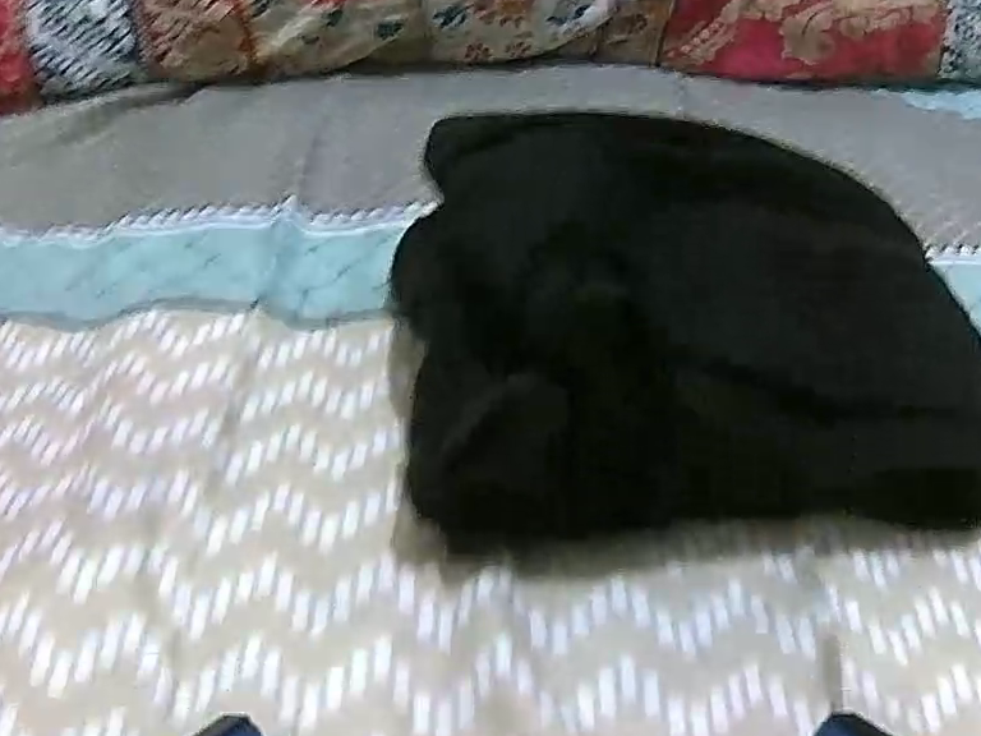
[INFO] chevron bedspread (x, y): x=17, y=550
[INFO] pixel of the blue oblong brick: Blue oblong brick not found.
